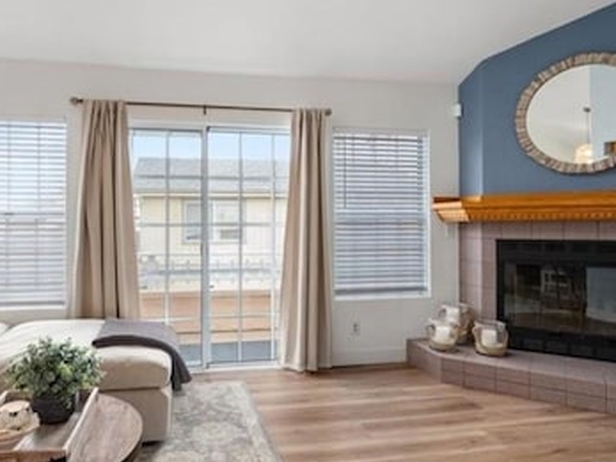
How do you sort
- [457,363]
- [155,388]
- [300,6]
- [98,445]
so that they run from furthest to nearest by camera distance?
[457,363]
[300,6]
[155,388]
[98,445]

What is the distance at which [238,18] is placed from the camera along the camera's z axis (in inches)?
120

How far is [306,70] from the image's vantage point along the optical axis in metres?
3.70

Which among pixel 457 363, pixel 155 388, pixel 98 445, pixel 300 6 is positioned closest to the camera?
pixel 98 445

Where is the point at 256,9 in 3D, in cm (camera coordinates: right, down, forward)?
(-36, -147, 299)

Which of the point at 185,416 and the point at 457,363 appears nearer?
the point at 185,416

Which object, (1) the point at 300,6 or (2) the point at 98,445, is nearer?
(2) the point at 98,445

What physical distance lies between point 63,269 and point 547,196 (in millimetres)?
3646

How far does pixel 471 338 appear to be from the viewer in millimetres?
4033

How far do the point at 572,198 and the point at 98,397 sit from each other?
333 cm

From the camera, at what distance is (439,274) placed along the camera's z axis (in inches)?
167

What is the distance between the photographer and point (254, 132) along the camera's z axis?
379 cm

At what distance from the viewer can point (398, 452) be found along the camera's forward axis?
8.18 ft

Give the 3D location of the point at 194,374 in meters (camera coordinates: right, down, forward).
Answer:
(-0.92, 1.13, 3.53)

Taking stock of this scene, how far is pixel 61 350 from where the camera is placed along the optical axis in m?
1.57

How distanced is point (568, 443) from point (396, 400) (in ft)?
3.12

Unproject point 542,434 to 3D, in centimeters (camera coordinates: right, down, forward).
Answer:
(128, 114, 280)

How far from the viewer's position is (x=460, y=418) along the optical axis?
9.74 ft

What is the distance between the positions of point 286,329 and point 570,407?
6.38 ft

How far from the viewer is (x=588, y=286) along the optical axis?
3.69 m

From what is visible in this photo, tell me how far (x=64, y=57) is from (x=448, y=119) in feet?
10.5

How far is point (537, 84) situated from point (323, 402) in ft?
9.29

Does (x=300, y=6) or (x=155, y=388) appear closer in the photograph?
(x=155, y=388)
